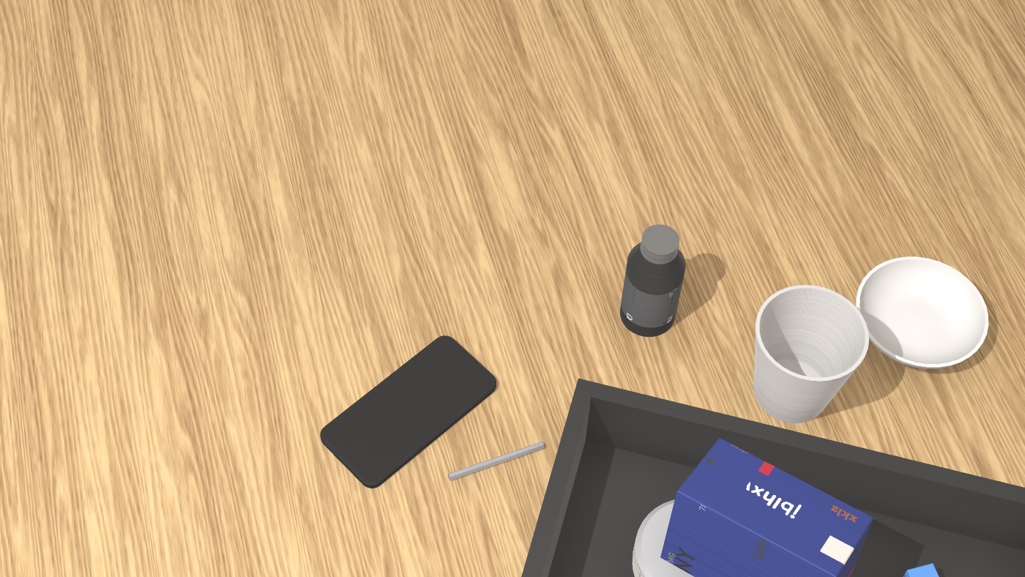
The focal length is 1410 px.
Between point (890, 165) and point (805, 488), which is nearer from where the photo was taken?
point (805, 488)

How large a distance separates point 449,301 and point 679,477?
9.88 inches

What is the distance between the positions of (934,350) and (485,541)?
0.416 metres

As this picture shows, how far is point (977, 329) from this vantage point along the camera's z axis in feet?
3.907

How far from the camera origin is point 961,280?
1.210 metres

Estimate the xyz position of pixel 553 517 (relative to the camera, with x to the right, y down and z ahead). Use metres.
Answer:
(0.030, 0.166, 1.028)

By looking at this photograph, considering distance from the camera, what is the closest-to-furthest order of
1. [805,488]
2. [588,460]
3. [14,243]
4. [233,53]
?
[805,488] → [588,460] → [14,243] → [233,53]

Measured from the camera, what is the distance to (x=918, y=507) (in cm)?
108.6

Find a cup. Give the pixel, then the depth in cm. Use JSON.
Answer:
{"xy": [805, 348], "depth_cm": 117.3}

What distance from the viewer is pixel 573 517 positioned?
1.106 m

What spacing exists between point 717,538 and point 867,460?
149 mm

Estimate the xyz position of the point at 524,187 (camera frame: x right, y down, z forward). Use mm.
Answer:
(11, -92, 1289)

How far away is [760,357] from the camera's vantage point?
110.4 cm

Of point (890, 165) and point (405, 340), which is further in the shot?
point (890, 165)

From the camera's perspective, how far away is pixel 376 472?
44.05 inches

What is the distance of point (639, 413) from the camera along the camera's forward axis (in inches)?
42.68

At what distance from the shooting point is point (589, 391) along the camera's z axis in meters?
1.086

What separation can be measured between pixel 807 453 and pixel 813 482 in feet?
0.143
